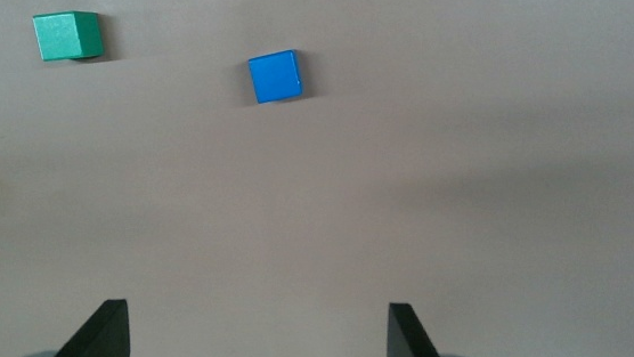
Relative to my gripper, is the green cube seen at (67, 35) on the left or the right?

left

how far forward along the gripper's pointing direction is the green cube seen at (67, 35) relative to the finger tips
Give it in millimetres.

340 mm

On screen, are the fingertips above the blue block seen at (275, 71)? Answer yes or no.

no

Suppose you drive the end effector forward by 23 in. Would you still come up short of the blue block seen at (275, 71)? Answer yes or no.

no

